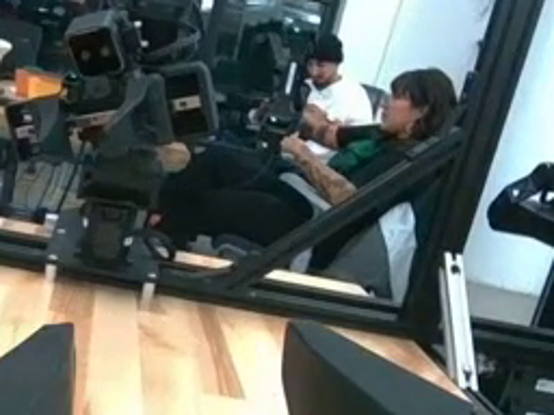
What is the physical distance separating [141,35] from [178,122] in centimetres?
10.4

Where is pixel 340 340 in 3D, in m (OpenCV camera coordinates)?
(0.008, 0.019, 0.101)

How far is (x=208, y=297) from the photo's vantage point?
0.774 meters

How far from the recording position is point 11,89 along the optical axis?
2.236 metres

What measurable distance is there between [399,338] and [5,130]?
1.439 metres

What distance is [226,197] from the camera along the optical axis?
2.406 meters

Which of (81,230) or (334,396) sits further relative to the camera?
(81,230)

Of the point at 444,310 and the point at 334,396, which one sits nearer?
the point at 334,396

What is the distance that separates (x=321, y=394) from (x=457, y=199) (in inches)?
28.80

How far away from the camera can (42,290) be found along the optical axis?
67.8 centimetres

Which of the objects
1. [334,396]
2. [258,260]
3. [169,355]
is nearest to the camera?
[334,396]

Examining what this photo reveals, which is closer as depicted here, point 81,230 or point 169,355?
point 169,355

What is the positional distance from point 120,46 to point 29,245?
0.960ft

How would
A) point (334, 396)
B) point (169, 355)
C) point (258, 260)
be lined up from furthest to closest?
point (258, 260) → point (169, 355) → point (334, 396)

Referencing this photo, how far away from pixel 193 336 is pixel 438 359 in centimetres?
27.8

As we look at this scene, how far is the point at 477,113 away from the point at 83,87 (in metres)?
0.413

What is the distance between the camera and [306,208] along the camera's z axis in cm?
239.4

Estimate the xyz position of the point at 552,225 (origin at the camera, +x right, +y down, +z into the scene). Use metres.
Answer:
(0.298, 0.022, 0.864)

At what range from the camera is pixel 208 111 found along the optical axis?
1.958 feet

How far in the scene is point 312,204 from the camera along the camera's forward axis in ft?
7.665

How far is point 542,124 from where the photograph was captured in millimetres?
3891

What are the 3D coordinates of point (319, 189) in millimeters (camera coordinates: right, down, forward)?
(120, -57, 2334)

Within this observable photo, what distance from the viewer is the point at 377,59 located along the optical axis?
4234 millimetres
